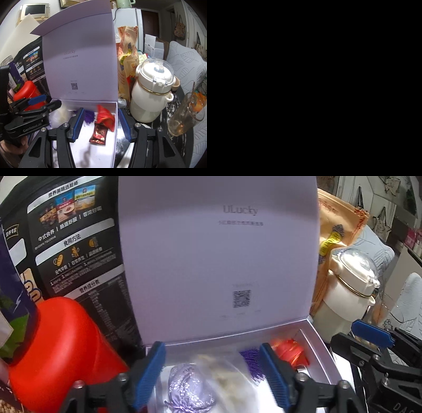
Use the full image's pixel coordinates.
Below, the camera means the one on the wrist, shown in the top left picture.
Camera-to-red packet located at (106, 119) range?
About 19.0 cm.
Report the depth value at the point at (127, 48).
About 14.6 cm.
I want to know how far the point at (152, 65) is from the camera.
About 12.7 cm.
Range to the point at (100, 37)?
About 14.8 cm.
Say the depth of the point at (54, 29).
About 15.1 cm.
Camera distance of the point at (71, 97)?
About 21.9 cm.
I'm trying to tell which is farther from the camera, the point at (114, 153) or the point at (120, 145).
The point at (120, 145).
